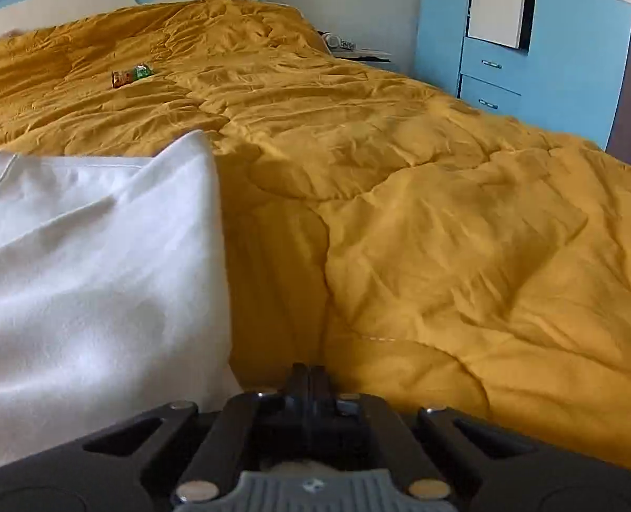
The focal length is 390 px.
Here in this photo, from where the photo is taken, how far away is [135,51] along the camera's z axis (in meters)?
1.008

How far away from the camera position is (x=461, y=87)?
155.8 centimetres

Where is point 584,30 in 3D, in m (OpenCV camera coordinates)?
(0.855, -0.746, 0.895)

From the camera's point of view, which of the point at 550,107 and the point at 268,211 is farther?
the point at 550,107

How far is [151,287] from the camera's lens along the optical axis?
0.130 metres

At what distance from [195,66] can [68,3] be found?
986 mm

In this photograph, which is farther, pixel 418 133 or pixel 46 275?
pixel 418 133

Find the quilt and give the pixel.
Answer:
(477, 245)

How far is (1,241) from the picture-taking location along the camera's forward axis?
0.523ft

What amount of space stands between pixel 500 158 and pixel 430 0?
1791 mm

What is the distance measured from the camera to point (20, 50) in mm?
905

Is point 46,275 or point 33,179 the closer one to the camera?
point 46,275

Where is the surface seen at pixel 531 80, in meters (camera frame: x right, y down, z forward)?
(0.775, -0.650, 1.178)

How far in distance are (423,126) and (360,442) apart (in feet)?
1.001

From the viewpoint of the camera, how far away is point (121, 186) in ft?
0.639

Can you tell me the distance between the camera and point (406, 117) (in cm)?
35.4

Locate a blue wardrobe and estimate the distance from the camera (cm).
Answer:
(530, 24), 109.4 cm

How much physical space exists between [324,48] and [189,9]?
1.699 feet

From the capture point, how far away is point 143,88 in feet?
1.605
